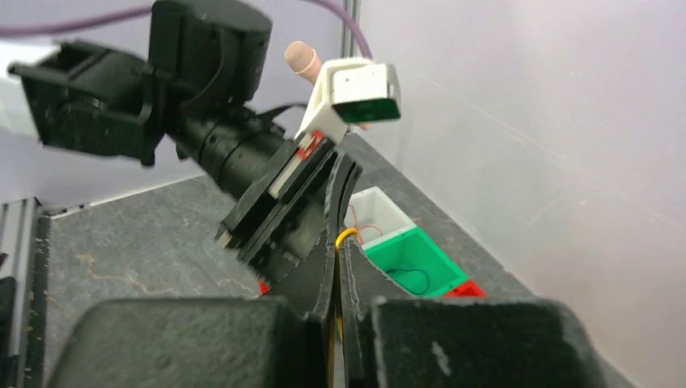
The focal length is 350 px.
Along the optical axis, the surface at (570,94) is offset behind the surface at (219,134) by 214mm.
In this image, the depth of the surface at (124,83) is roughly 240mm.
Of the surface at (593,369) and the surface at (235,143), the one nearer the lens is the surface at (593,369).
